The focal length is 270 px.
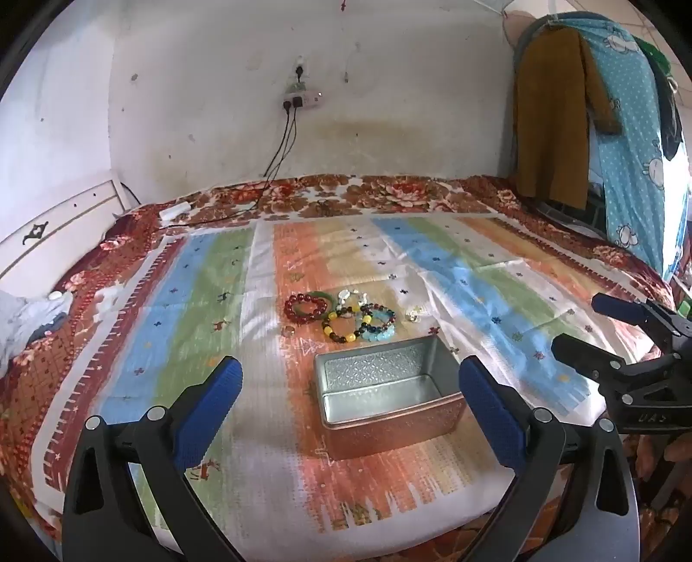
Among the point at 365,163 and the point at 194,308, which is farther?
the point at 365,163

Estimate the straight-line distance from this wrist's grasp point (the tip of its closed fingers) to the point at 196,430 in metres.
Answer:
0.082

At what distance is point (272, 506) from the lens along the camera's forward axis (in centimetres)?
16.8

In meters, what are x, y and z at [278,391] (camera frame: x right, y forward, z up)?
(-0.086, 0.292, -0.126)

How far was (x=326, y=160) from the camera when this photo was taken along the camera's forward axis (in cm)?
109.4

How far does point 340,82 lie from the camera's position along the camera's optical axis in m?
0.908

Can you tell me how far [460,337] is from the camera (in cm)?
37.4

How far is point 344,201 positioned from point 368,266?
1.701 ft

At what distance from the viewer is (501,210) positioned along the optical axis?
3.457ft

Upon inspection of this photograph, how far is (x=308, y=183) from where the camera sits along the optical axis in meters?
1.077

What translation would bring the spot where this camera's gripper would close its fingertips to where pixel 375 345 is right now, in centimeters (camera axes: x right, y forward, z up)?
(2.6, 14.5, -2.9)

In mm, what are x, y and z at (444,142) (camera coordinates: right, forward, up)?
(472, 1141, 721)

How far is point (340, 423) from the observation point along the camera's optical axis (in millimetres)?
194

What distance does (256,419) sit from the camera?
0.827 ft

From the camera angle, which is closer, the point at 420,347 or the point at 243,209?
the point at 420,347

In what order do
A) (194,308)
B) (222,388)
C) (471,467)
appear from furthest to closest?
1. (194,308)
2. (471,467)
3. (222,388)

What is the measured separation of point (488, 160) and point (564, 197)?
540mm

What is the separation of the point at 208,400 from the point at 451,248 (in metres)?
0.698

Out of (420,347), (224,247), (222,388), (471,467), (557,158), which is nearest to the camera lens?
(222,388)

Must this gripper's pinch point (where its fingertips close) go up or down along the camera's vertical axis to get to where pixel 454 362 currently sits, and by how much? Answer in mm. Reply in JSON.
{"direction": "down", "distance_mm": 44}

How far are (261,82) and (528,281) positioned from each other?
1.211 meters

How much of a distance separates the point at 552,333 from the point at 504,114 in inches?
54.11

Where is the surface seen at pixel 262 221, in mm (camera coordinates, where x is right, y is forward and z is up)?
(-294, 839, 215)

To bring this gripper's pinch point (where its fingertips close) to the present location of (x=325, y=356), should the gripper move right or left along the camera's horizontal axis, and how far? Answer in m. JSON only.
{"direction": "left", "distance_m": 0.026}

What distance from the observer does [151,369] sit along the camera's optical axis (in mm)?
293

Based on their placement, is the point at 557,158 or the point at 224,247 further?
the point at 557,158

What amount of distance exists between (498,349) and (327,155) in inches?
41.23
